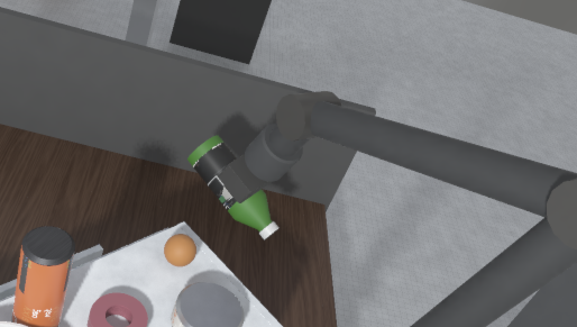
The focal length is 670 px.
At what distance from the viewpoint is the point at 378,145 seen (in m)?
0.780

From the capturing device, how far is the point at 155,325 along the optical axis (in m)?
0.795

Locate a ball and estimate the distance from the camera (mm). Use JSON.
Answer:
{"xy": [180, 250], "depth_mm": 848}

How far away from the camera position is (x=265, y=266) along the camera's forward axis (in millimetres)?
1406

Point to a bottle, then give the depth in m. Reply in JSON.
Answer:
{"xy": [211, 169], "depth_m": 1.037}

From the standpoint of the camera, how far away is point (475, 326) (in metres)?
0.717

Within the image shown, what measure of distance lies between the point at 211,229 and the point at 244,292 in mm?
564

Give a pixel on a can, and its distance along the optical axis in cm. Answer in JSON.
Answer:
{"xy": [207, 317], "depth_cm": 78.6}

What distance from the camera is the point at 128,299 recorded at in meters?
0.786

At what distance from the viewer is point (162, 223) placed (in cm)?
139.8

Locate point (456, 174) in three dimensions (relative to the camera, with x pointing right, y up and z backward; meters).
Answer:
(0.170, -0.011, -0.699)

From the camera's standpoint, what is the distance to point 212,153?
3.410 ft

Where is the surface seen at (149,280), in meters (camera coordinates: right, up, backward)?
(-0.177, -0.149, -0.842)

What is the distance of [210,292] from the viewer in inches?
32.12
